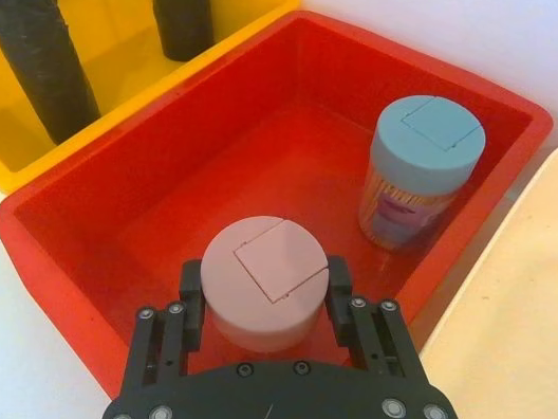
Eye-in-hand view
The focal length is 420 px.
Would you mind estimating how wide the pink-lidded jar is? Answer in a sentence. Answer: I'd estimate 48 mm.
What's the z-distance of the pink-lidded jar from the camera? Tell me briefly. Answer: 155 mm from the camera.
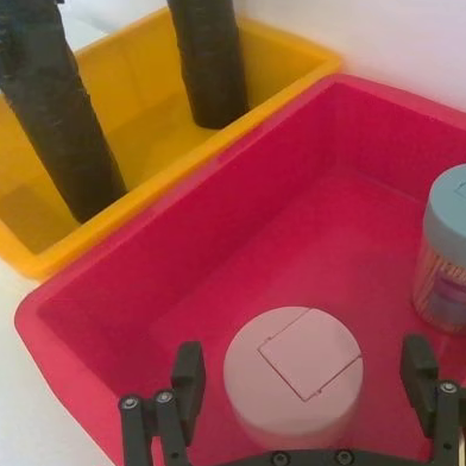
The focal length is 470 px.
Would you mind estimating how wide the round pink-lidded jar is? Answer in a sentence. Answer: I'd estimate 49 mm.
What's the z-distance of the round pink-lidded jar from the camera? Tell me briefly. Answer: 158 mm from the camera.
